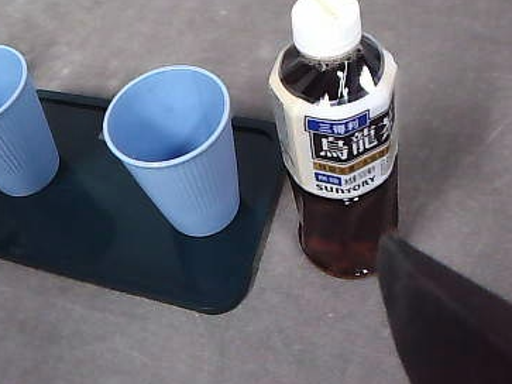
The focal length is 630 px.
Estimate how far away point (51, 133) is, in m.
0.52
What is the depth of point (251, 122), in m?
0.51
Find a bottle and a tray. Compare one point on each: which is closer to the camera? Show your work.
Bottle: at (333, 78), depth ≈ 29.7 cm
Tray: at (92, 228), depth ≈ 48.4 cm
Compare the depths: 29.7 < 48.4
Closer to the camera: bottle
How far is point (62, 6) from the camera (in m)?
0.68
